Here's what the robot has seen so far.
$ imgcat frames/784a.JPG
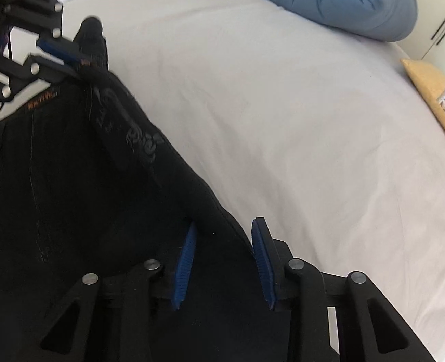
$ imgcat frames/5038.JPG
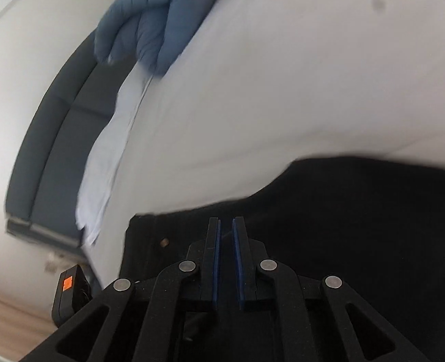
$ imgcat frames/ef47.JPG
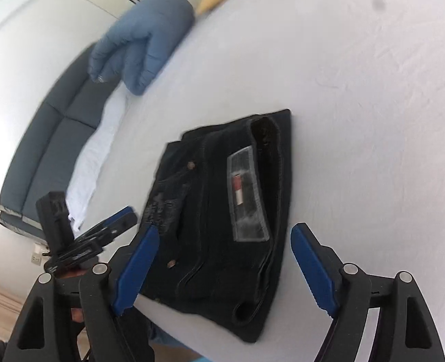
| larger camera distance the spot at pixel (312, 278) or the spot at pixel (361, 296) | The spot at pixel (312, 278). |
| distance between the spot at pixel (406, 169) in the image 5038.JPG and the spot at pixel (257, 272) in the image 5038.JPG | 9.7 centimetres. |
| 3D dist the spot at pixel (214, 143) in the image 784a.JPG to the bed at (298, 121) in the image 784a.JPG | 13.7 centimetres. |
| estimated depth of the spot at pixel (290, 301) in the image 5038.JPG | 5.8 centimetres. |
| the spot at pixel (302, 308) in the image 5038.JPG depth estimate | 5.5 centimetres. |
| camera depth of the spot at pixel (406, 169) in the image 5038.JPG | 8.3 centimetres. |
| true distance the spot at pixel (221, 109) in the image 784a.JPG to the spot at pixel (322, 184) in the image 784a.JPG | 17.6 centimetres. |
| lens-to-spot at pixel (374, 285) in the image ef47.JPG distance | 5.9 centimetres. |
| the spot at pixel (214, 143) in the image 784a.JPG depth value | 26.6 centimetres. |
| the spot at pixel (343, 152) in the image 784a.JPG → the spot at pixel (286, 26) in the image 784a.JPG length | 36.3 centimetres. |
